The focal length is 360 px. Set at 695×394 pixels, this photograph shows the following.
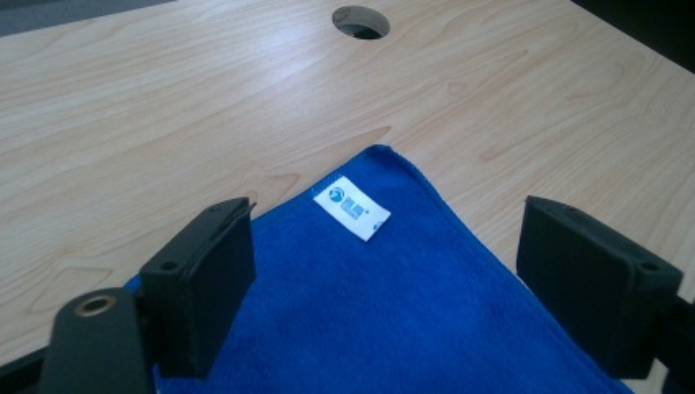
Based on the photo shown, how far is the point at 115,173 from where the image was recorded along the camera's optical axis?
18.3 cm

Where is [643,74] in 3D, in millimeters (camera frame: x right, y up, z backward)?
(271, 112, -324)

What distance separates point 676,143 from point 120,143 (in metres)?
0.388

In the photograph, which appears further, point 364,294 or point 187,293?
point 364,294

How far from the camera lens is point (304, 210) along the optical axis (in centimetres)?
18.1

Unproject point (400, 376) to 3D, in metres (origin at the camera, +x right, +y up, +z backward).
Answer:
(0.022, -0.075, -0.148)

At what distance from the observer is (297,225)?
0.177m

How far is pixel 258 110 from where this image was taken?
22.3cm

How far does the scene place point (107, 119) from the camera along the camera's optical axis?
0.201m

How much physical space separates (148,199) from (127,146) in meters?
0.038

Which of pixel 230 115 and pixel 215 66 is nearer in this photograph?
pixel 230 115

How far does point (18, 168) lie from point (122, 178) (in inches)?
1.90

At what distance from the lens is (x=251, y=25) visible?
271mm

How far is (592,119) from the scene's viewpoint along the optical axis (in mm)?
275

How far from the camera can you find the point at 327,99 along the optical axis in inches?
9.40

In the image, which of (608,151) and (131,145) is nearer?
(131,145)

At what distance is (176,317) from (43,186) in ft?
0.528
